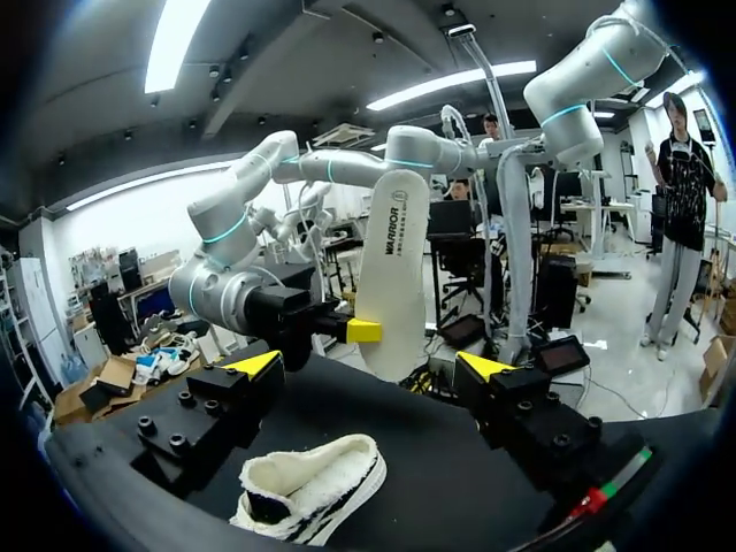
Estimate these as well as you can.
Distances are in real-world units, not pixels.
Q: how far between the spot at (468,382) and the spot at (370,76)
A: Just about 4.402 meters.
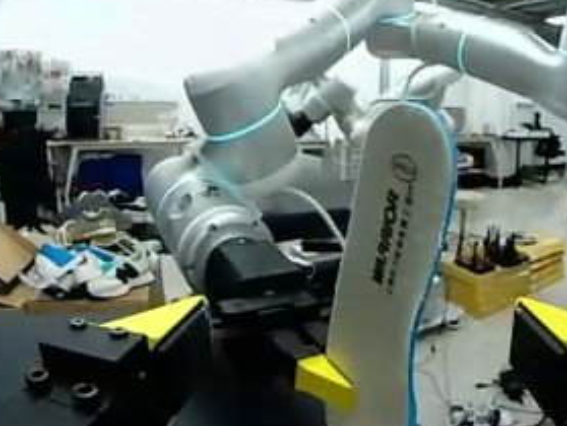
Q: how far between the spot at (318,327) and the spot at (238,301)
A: Just about 0.063 meters.
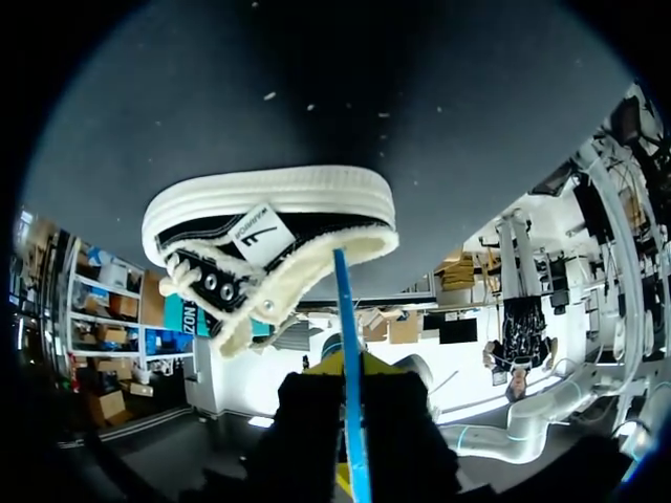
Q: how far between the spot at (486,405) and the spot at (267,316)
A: Just about 4.364 meters.
